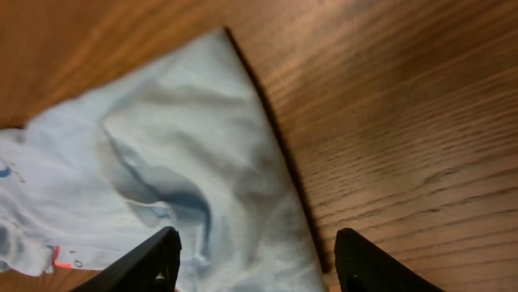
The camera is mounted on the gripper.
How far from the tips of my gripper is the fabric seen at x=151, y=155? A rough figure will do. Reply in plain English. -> That's about 111 mm.
